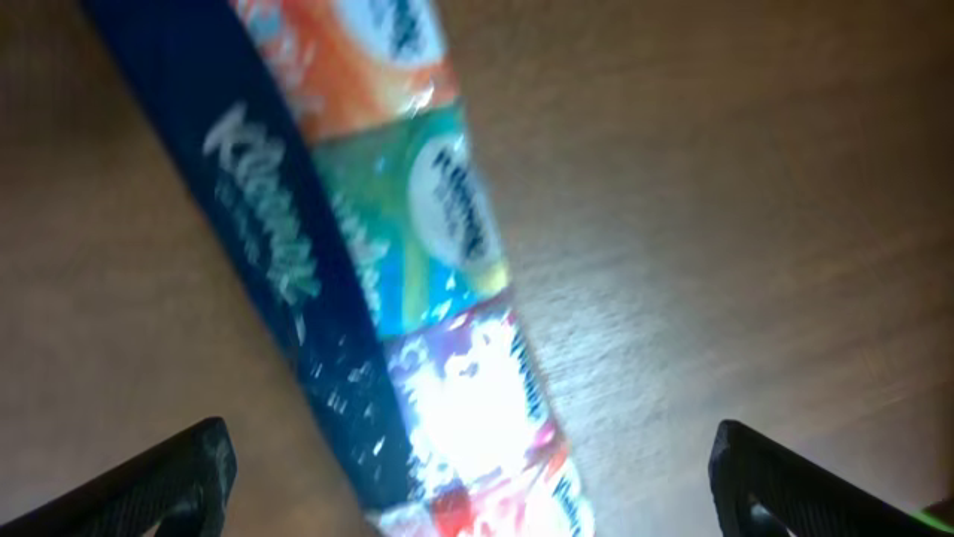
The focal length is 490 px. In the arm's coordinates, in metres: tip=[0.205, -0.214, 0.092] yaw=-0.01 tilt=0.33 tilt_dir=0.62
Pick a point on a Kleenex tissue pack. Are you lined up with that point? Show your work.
Kleenex tissue pack: pixel (397, 299)
Spot straight below the gripper: (433, 362)
Offset right in the image: about -0.009 m
Offset up in the image: about 0.019 m
Image right, in the arm's axes = (cos(yaw), sin(yaw)) = (cos(-0.01), sin(-0.01)) = (1.000, -0.010)
Image up, in the arm's axes = (-sin(yaw), cos(yaw)) = (0.010, 1.000)
Move = offset right * image right + offset up * image up = -0.009 * (1.000, -0.010) + 0.019 * (0.010, 1.000) = (-0.009, 0.019) m
New position = tip + move = (0.205, -0.214) + (-0.009, 0.019) = (0.196, -0.195) m
Distance to move = sqrt((-0.009)^2 + 0.019^2) = 0.021 m
Lined up (within 0.02 m)? 0.021 >= 0.02, so no
